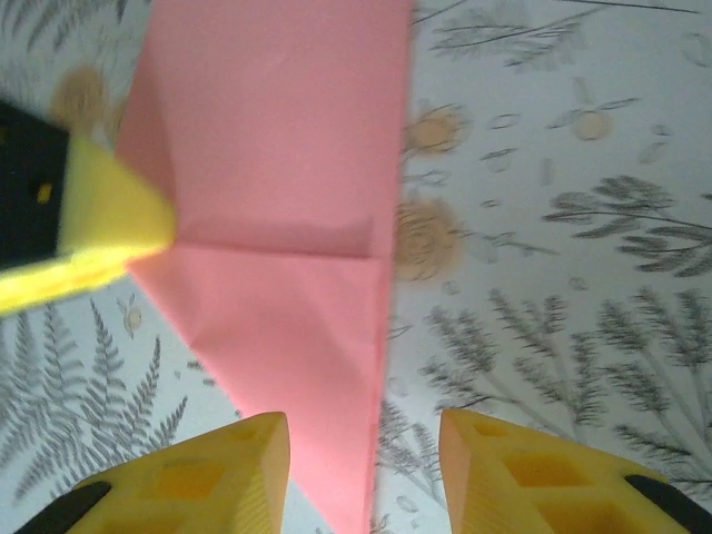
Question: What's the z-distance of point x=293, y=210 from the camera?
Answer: 158 mm

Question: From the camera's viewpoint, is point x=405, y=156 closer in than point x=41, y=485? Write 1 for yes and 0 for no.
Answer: 1

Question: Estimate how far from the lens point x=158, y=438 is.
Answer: 176 mm

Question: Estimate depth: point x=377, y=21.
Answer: 160 mm

